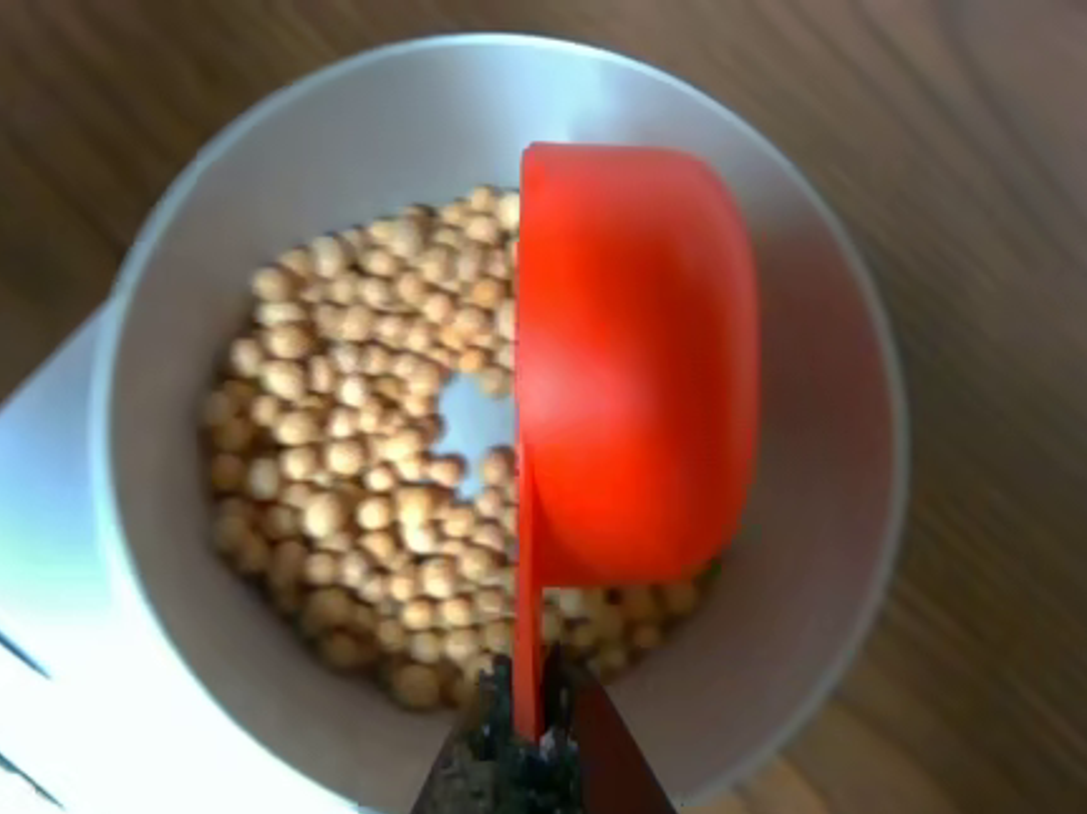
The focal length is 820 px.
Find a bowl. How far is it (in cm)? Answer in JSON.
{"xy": [404, 127], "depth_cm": 13.5}
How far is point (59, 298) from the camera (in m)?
0.191
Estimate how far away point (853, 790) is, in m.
0.209
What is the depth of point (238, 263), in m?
0.137
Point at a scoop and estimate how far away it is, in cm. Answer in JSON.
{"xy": [634, 275], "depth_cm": 9.3}
